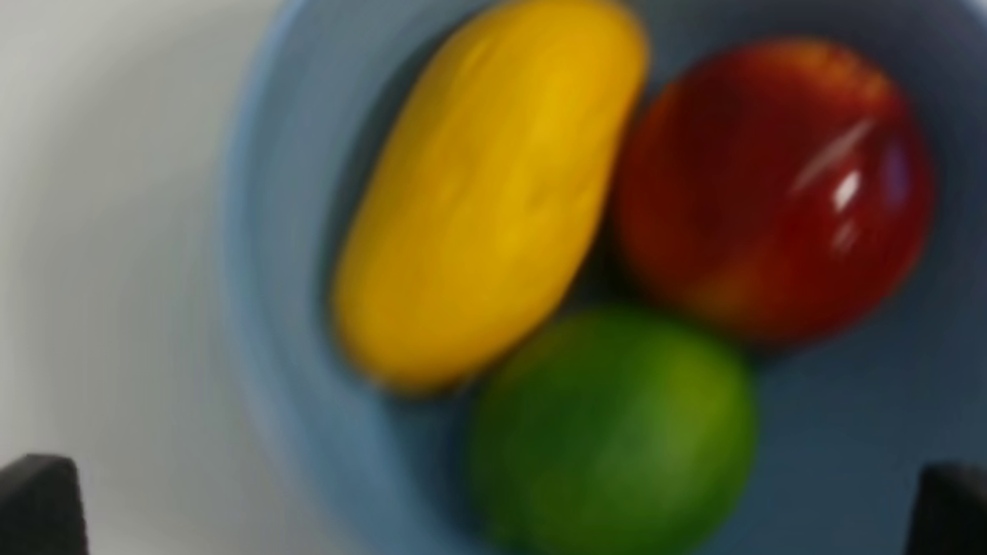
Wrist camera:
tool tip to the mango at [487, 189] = 117 mm
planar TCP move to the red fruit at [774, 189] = 66 mm to the right, then 6 mm up
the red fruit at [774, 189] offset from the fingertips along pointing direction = 112 mm
